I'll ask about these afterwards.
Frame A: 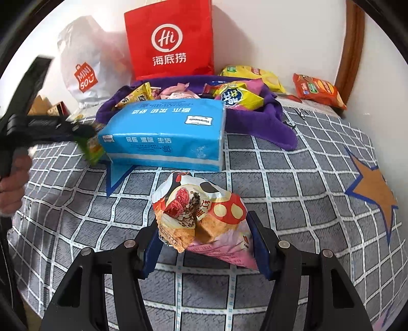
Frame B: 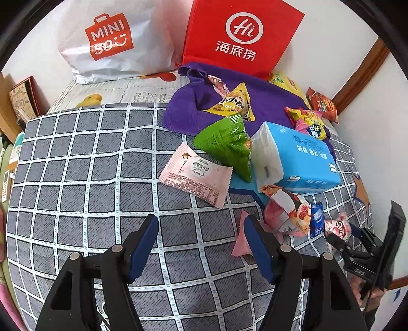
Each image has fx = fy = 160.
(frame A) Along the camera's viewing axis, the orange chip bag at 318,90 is 339 millimetres out.
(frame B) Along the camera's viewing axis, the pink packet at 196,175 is 172 millimetres out.
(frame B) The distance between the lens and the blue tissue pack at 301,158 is 169 millimetres.
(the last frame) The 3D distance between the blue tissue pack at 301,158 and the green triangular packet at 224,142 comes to 102 millimetres.
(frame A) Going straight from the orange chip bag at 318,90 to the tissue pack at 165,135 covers 476 millimetres.
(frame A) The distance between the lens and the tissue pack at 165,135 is 148 millimetres.
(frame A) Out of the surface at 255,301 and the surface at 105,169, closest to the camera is the surface at 255,301.
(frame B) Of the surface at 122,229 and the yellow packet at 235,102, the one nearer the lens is the surface at 122,229.
